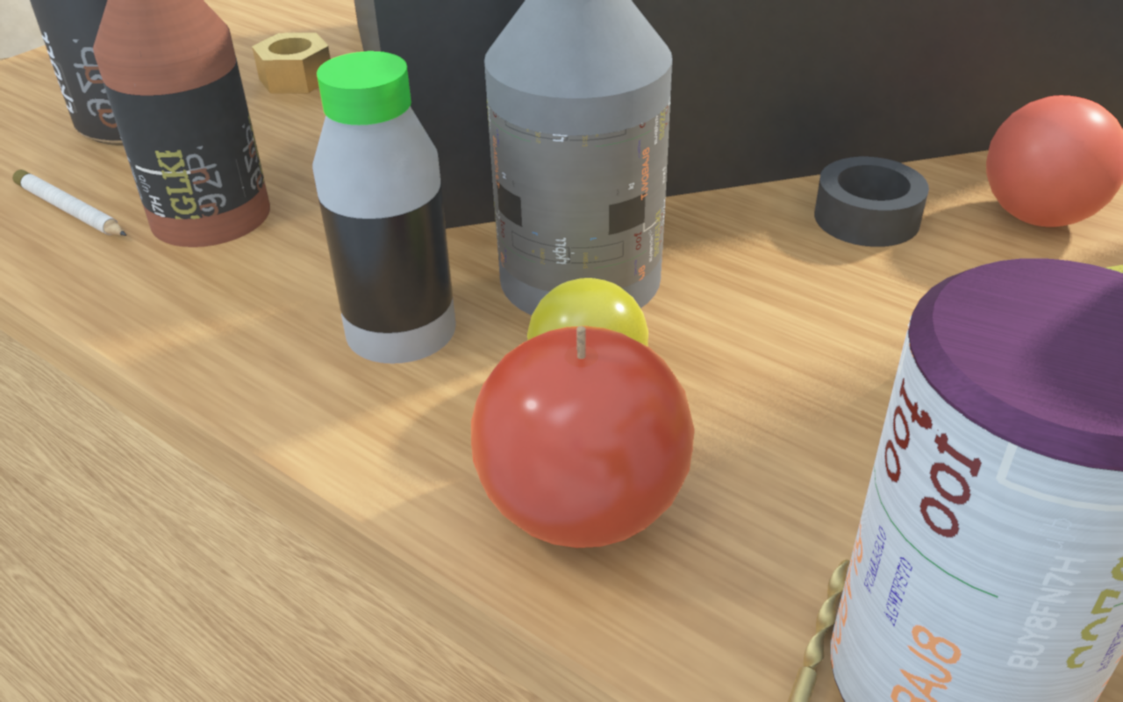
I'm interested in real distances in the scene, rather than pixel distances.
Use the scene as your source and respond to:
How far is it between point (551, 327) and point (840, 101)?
0.214m

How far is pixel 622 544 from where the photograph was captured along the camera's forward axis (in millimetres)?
326

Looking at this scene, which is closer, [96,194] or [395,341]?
[395,341]

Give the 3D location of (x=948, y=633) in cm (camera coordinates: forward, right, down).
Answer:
(22.9, 8.7, 6.3)

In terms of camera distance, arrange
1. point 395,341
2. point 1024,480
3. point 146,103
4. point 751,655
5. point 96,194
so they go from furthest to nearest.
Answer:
point 96,194 > point 146,103 > point 395,341 > point 751,655 > point 1024,480

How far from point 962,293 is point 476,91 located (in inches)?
10.42

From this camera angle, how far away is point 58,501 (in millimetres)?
1378

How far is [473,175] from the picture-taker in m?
0.459

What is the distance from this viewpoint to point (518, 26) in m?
0.363

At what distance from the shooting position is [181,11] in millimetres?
413

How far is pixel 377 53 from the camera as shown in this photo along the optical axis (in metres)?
0.355

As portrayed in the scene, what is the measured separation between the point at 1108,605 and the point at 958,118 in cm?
34.6

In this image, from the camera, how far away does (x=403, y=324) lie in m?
0.386

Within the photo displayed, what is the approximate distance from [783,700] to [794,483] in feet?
0.274

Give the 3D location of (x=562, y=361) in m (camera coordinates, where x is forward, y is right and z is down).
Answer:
(0.297, 0.000, 0.003)

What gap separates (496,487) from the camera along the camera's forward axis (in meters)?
0.300

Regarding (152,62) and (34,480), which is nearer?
(152,62)
